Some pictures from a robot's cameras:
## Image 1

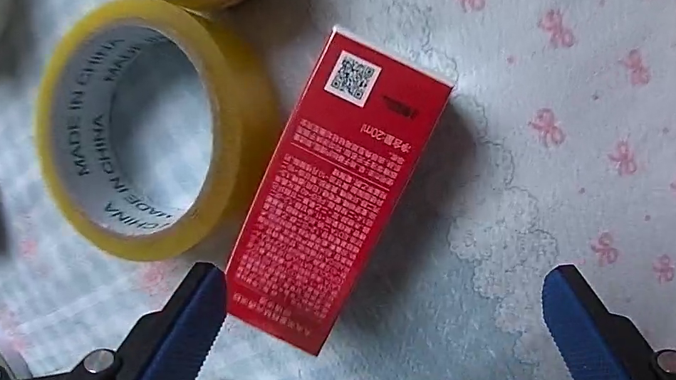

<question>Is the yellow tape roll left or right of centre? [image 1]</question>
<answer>left</answer>
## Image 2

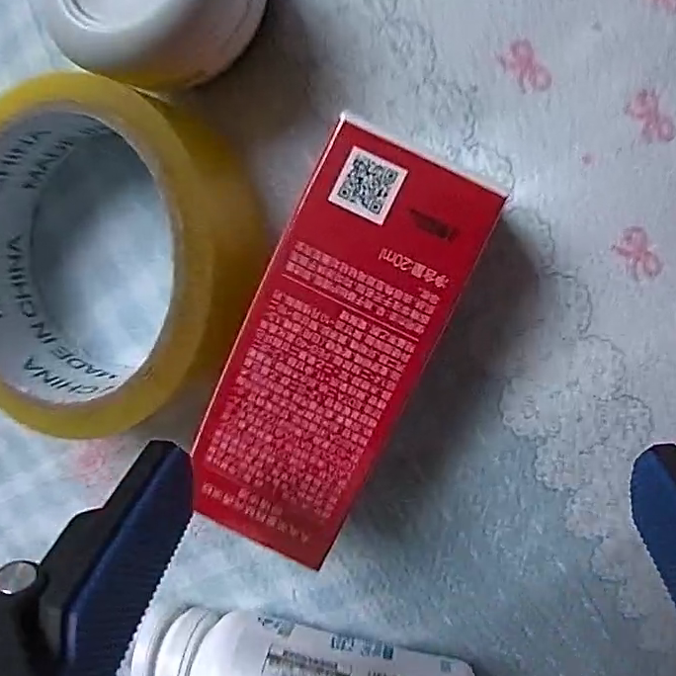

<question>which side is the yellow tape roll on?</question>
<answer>left</answer>
